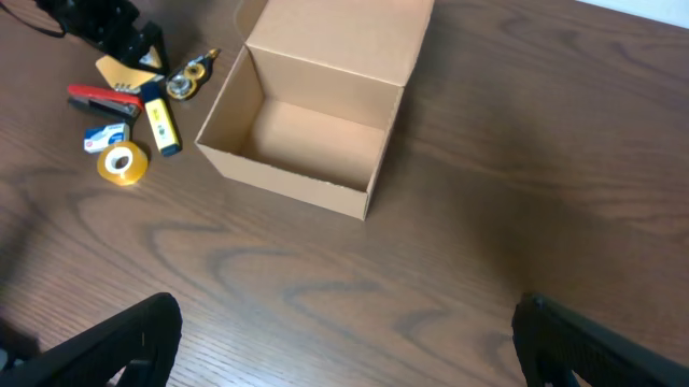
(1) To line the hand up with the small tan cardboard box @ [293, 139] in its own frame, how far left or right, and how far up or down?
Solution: 68 millimetres left and 60 millimetres down
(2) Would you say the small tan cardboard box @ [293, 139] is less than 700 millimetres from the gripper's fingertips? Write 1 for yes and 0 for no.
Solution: 1
